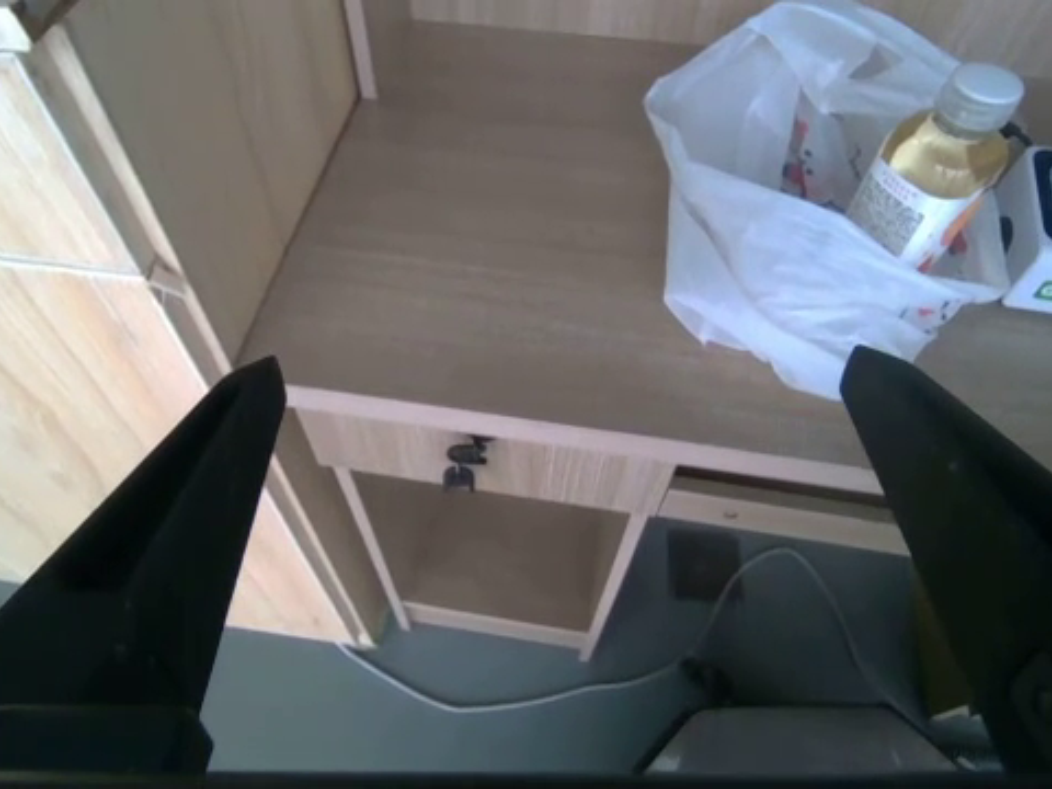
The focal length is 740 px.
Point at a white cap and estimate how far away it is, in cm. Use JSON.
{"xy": [982, 90], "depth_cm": 38.8}
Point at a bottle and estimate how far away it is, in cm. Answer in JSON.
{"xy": [943, 156], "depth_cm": 41.1}
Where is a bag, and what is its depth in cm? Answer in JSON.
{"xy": [779, 110], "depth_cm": 59.2}
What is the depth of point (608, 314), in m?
0.523
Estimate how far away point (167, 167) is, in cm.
38.4
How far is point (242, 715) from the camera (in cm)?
101.4
